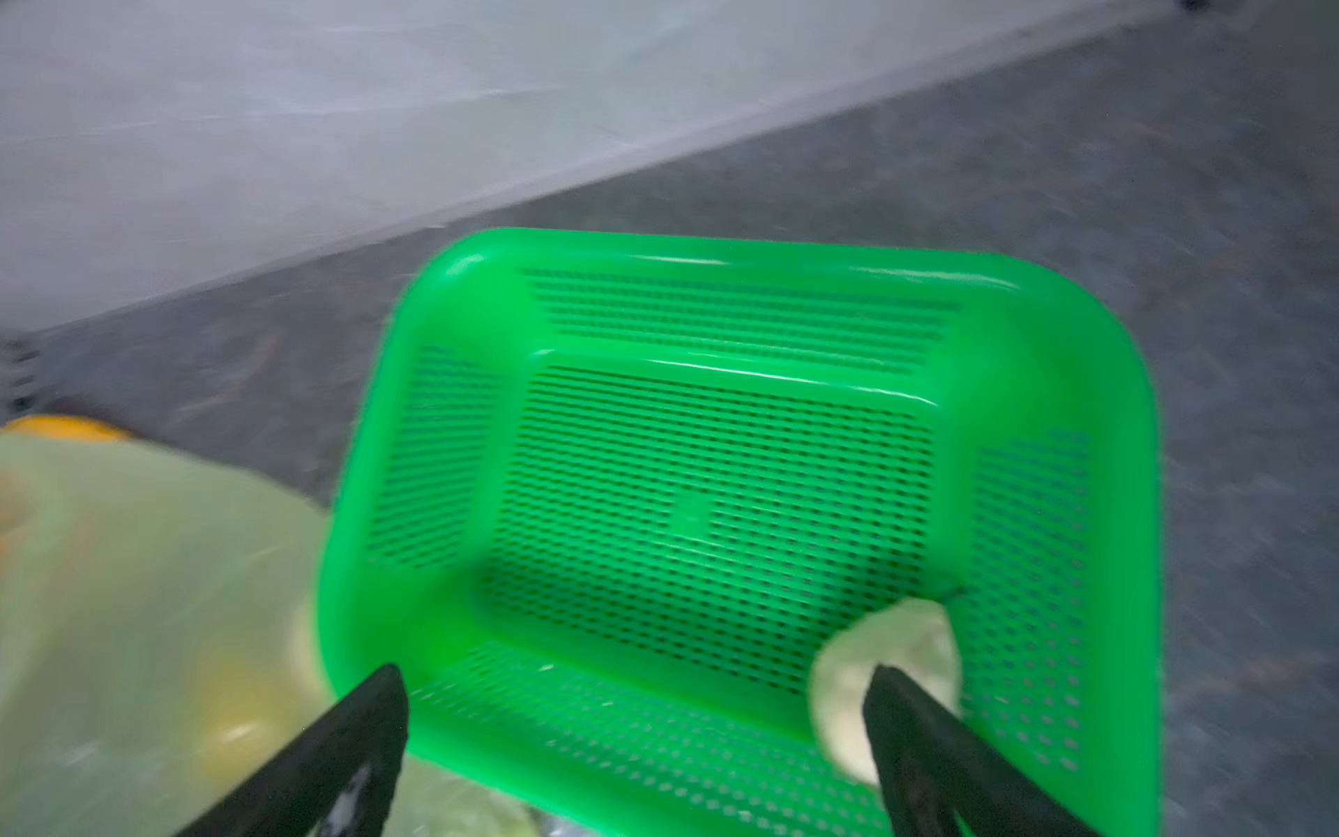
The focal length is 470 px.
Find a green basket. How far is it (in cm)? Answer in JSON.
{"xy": [690, 446], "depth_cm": 32.6}
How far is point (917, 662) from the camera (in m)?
0.230
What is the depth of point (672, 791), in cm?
21.4
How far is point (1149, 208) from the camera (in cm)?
29.7
